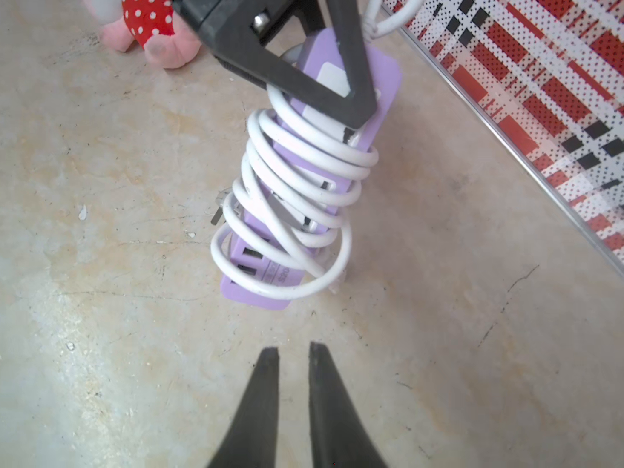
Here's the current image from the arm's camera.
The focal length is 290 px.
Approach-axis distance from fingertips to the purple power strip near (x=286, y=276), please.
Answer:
8.0 cm
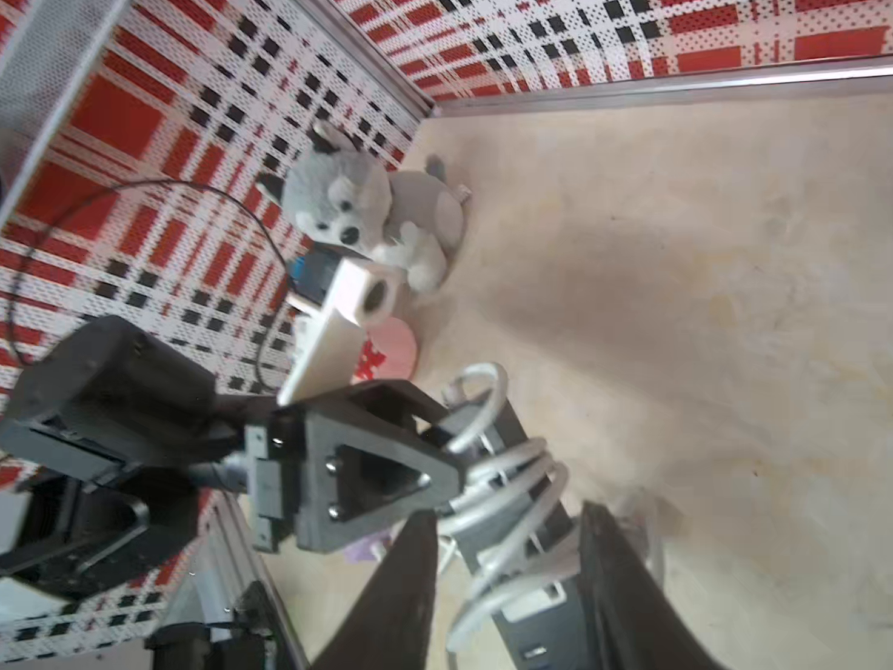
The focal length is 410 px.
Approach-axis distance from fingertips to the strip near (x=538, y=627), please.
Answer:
5.0 cm
